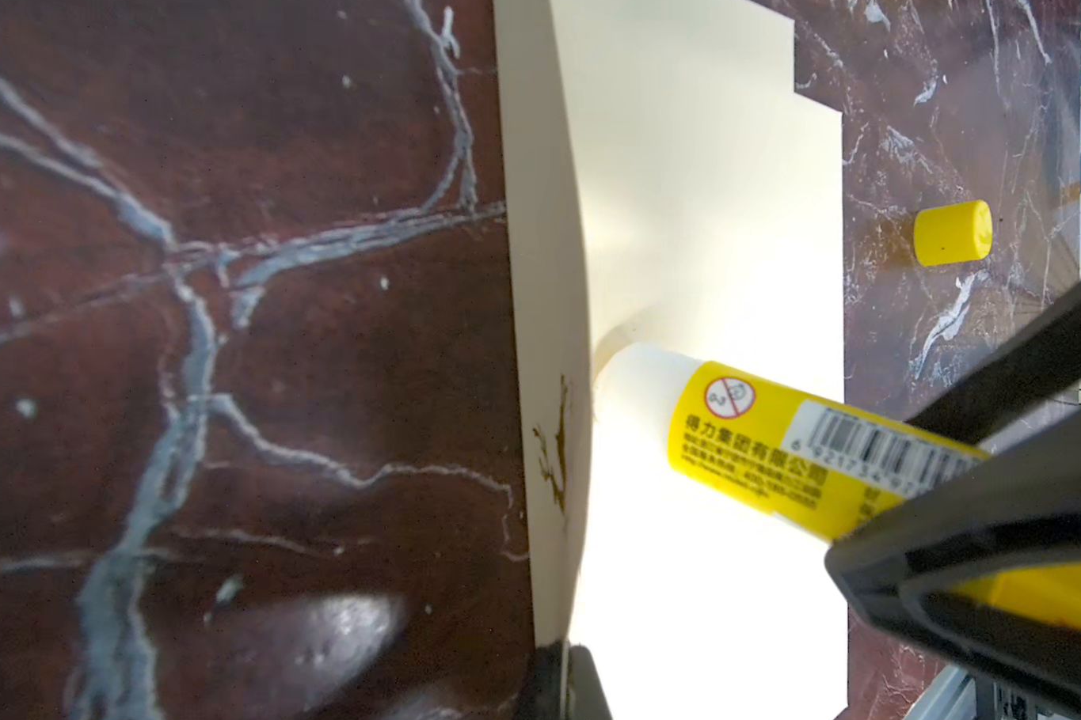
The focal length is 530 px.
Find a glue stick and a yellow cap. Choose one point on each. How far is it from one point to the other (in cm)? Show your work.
Glue stick: pixel (754, 435), depth: about 10.2 cm
Yellow cap: pixel (950, 233), depth: about 24.5 cm
Gap across the image: about 15.9 cm
Depth gap = 24.5 - 10.2 = 14.3 cm
Straight-line distance = sqrt(gap across the image^2 + depth gap^2) = sqrt(15.9^2 + 14.3^2) = 21.4 cm
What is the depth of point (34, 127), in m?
0.070
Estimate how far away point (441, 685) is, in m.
0.107
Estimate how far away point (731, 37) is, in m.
0.162
